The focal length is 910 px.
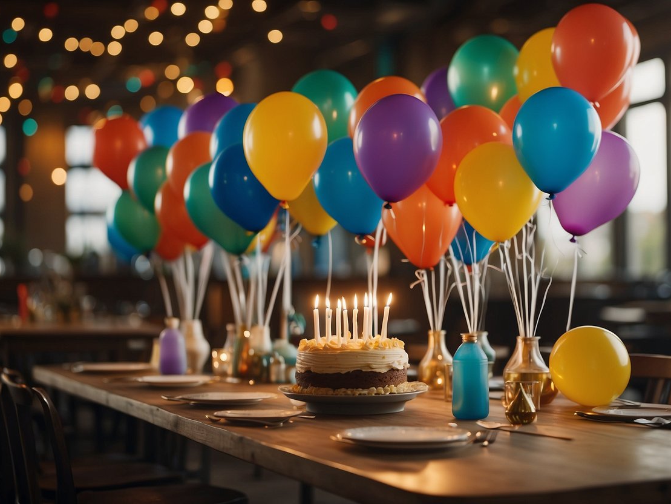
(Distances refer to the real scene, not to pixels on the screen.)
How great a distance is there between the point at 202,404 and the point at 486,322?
208 inches

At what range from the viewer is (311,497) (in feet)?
11.9

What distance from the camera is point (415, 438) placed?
172 centimetres

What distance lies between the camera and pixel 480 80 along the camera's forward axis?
3.30 meters

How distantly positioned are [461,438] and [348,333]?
69 centimetres

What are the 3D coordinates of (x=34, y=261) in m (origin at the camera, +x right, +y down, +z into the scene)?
(-5.01, 0.16, 15.11)

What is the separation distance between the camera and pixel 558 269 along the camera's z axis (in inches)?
466

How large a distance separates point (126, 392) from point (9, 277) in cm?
811

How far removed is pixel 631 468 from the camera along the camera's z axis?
157 cm

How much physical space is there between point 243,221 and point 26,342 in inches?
108

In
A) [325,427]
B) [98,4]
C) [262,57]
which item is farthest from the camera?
[262,57]

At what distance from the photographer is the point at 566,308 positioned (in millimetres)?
7252

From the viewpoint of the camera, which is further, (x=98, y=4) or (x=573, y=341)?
(x=98, y=4)

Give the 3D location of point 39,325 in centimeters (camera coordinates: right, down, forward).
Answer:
(-189, 47, 580)

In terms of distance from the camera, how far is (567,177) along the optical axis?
2.28 m

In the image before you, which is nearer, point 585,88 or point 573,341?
point 573,341

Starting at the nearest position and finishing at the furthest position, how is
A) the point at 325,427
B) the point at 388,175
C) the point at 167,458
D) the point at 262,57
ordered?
1. the point at 325,427
2. the point at 388,175
3. the point at 167,458
4. the point at 262,57

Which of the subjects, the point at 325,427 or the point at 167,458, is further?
the point at 167,458

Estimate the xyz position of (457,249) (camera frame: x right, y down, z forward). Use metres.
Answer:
(0.40, -0.01, 2.98)

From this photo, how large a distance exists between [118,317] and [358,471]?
5.75 m

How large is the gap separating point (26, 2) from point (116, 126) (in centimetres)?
679

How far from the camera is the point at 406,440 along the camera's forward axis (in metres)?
1.70

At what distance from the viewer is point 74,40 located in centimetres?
1051
